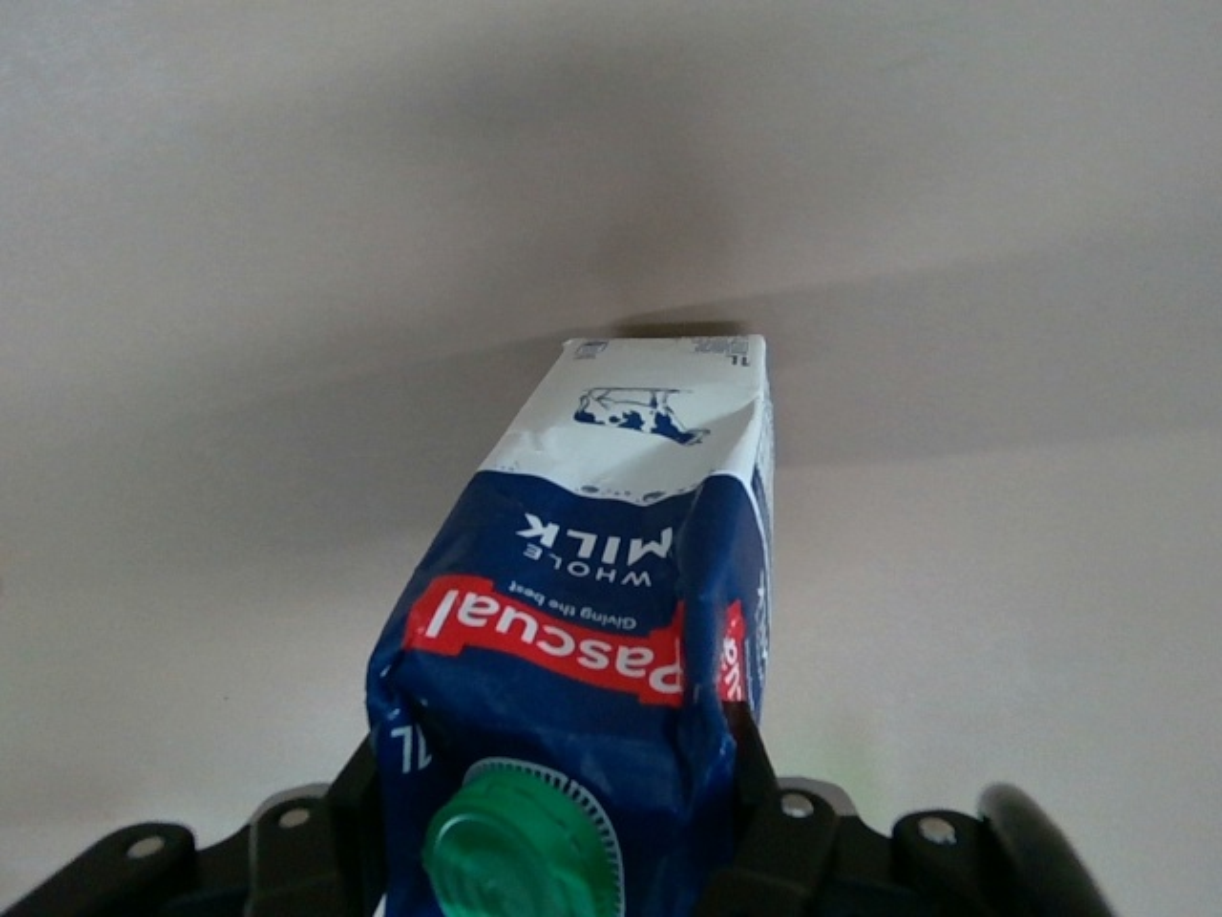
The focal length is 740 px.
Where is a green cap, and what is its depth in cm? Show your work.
Location: (520, 841)
Endpoints: (426, 839), (613, 839)
Size in the image = 613 − 426 = 187 px
Physical size ≈ 2.8 cm
Distance = focal length × physical size / size in the image = 740 × 2.8 / 187 = 11.1 cm
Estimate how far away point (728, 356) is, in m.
0.237
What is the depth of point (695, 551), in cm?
13.9
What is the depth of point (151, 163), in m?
0.279
